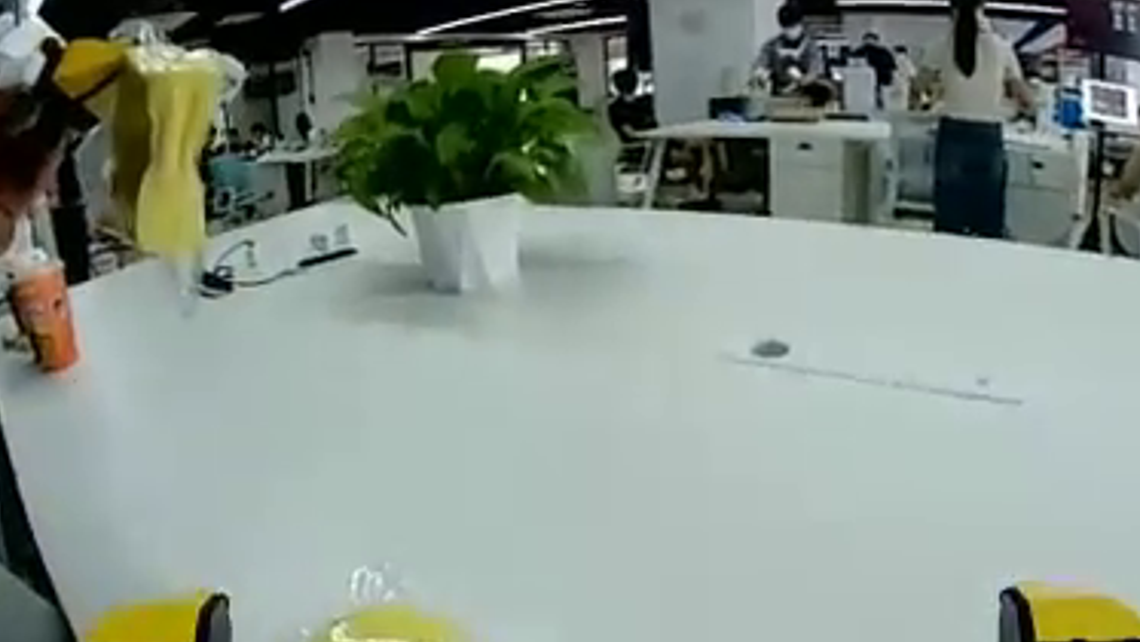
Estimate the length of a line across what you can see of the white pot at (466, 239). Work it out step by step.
Real span ≈ 14.0 cm
Edges: (419, 253), (519, 239)
Span in the image = sqrt((519 - 419)^2 + (253 - 239)^2) = 101 px
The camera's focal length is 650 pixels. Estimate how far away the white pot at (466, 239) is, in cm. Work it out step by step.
Depth = focal length * real span / span in the image = 650 * 14.0 / 101 = 90.1 cm
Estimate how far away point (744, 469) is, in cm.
44.0
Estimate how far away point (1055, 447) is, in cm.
40.4
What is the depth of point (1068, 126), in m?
4.024
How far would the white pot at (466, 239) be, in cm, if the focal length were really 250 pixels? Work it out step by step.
Depth = focal length * real span / span in the image = 250 * 14.0 / 101 = 34.7 cm
